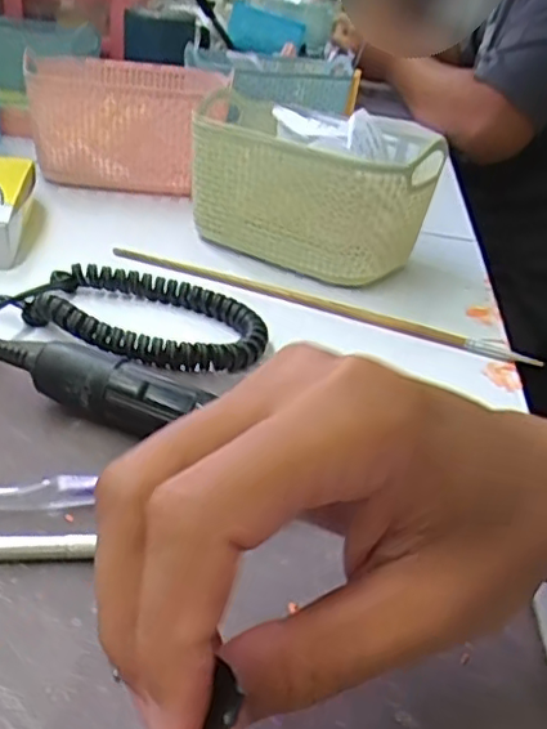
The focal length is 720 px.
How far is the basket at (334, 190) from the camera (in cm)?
50.9
